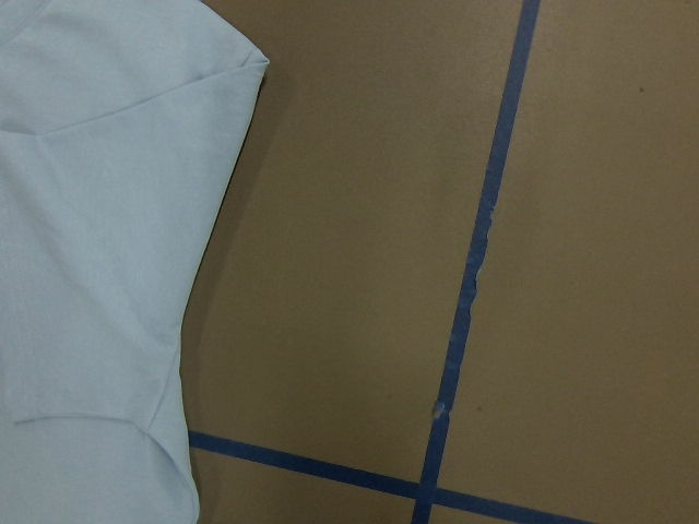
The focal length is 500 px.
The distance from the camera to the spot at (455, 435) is 30 centimeters.
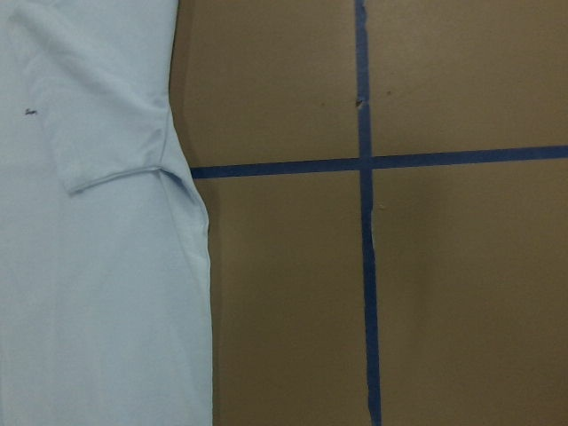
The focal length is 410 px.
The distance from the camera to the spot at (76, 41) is 38 centimeters.
